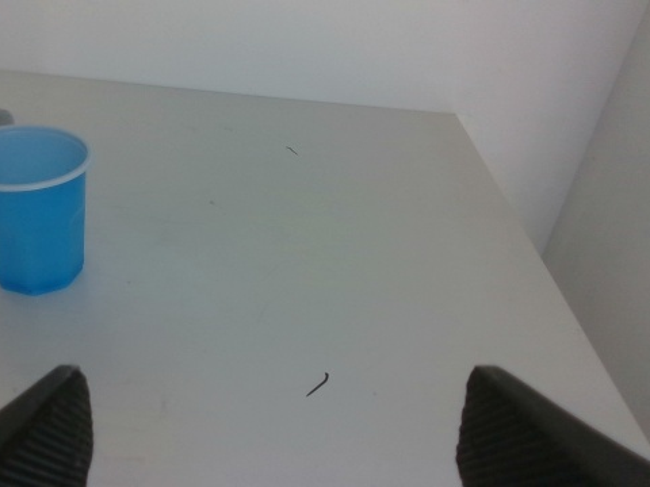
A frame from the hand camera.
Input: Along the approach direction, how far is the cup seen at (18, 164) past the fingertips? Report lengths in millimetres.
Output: 238 millimetres
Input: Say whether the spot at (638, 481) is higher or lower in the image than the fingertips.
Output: lower
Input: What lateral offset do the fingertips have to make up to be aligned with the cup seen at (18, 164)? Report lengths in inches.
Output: left by 5.4 inches
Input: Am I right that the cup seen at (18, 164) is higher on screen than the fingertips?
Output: yes
